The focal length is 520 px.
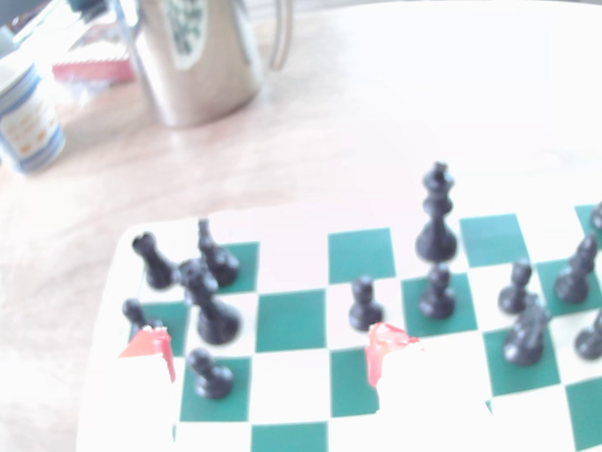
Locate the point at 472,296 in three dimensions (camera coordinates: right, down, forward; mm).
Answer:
(87, 36, 250)

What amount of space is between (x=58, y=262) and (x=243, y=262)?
141 millimetres

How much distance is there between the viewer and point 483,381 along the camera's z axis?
0.218 metres

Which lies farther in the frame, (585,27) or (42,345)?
(585,27)

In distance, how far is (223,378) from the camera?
237 mm

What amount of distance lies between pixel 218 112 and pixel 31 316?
209 millimetres

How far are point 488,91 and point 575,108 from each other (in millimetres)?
72

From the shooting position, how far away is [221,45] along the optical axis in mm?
352

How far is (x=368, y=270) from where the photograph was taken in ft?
0.897

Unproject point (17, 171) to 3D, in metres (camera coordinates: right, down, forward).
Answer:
(-0.258, -0.050, 0.395)

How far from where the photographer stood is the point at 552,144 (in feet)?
1.027

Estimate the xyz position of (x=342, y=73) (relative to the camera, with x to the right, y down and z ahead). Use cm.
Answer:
(3.3, -12.5, 40.3)

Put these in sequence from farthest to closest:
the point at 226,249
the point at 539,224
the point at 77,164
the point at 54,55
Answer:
the point at 54,55 > the point at 77,164 > the point at 226,249 > the point at 539,224

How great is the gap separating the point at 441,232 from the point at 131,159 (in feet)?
0.803

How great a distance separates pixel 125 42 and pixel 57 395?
0.255 meters

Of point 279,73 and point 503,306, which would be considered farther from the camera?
point 279,73

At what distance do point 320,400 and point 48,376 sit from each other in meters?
0.165

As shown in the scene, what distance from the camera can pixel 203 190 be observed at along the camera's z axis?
340 millimetres

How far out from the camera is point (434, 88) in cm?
37.2

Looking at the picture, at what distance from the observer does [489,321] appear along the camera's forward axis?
0.782 ft

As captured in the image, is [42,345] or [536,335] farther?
[42,345]

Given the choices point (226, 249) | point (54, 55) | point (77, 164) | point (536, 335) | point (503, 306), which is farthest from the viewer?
point (54, 55)

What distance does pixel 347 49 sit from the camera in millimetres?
428
